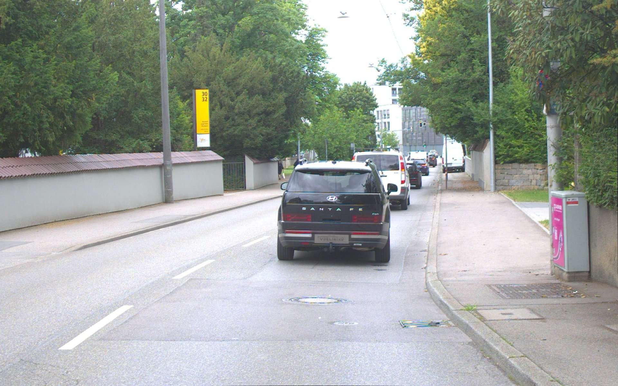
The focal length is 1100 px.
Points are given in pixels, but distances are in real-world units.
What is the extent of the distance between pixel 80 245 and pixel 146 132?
21105 millimetres

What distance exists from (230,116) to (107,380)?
51386 millimetres

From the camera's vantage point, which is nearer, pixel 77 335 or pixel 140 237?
pixel 77 335

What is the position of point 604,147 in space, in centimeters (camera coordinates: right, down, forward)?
(311, -43, 1154)

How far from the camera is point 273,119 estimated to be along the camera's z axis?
2438 inches

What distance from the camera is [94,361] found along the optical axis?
30.5 feet

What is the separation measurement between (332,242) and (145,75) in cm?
2852

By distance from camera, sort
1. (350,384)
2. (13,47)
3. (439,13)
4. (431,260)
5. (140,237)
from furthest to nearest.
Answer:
1. (439,13)
2. (13,47)
3. (140,237)
4. (431,260)
5. (350,384)

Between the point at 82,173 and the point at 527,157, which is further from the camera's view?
the point at 527,157

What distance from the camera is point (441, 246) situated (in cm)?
2181

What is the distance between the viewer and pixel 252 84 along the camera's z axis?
6060cm

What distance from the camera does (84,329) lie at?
11020mm

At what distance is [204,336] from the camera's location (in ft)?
34.4

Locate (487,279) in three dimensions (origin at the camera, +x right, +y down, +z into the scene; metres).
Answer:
(2.49, 1.25, 15.25)

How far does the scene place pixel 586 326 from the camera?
10.3 meters

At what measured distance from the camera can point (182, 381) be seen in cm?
838

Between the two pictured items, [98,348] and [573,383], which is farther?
[98,348]

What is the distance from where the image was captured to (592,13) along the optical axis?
1093 centimetres

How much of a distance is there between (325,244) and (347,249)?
1.41ft

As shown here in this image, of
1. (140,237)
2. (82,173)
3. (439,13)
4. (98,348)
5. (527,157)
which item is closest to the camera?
(98,348)

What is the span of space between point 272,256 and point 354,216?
2.92m

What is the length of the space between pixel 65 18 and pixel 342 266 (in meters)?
18.8

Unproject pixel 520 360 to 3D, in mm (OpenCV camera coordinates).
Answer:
(1682, 1339, 8692)
